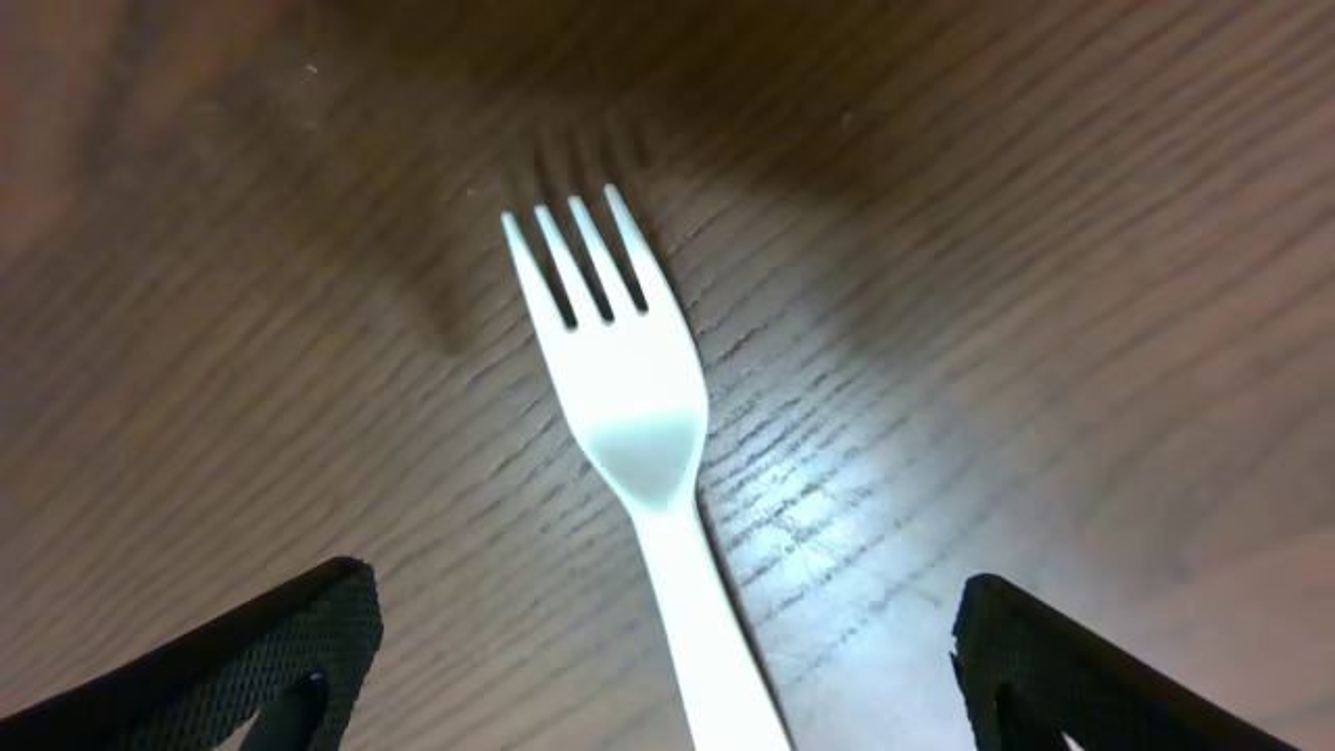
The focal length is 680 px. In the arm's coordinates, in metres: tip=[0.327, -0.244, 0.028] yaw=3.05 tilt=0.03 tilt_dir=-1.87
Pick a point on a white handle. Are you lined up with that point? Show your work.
White handle: at (724, 697)
Where the gripper would land: (660, 489)
Error right in the picture: about 0.014 m
Error up in the picture: about -0.057 m
Picture right, in the arm's axes = (cos(yaw), sin(yaw)) = (cos(3.05), sin(3.05)) = (-0.996, 0.091)
Picture up, in the arm's axes = (-sin(yaw), cos(yaw)) = (-0.091, -0.996)
Move = error right * picture right + error up * picture up = 0.014 * (-0.996, 0.091) + (-0.057) * (-0.091, -0.996) = (-0.009, 0.058) m
Target = tip + move = (0.327, -0.244) + (-0.009, 0.058) = (0.318, -0.186) m
Distance to move = sqrt((-0.009)^2 + 0.058^2) = 0.059 m
Lined up (within 0.02 m)? 0.059 >= 0.02, so no
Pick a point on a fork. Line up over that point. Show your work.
Fork: at (622, 361)
Where the gripper would land: (660, 489)
Error right in the picture: about -0.006 m
Error up in the picture: about 0.025 m
Picture right, in the arm's axes = (cos(yaw), sin(yaw)) = (cos(3.05), sin(3.05)) = (-0.996, 0.091)
Picture up, in the arm's axes = (-sin(yaw), cos(yaw)) = (-0.091, -0.996)
Move = error right * picture right + error up * picture up = -0.006 * (-0.996, 0.091) + 0.025 * (-0.091, -0.996) = (0.004, -0.025) m
Target = tip + move = (0.327, -0.244) + (0.004, -0.025) = (0.331, -0.269) m
Distance to move = sqrt(0.004^2 + (-0.025)^2) = 0.025 m
Lined up before the move (within 0.02 m)? 0.025 >= 0.02, so no
